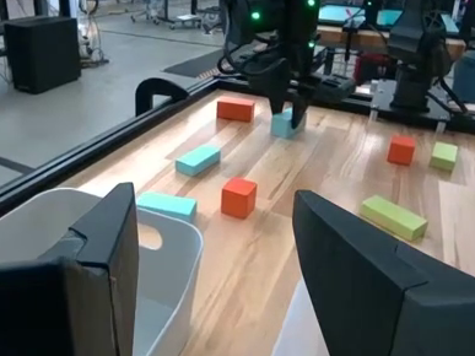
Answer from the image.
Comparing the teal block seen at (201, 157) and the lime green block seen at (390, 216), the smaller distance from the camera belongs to the lime green block.
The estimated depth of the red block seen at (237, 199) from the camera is 16 inches.
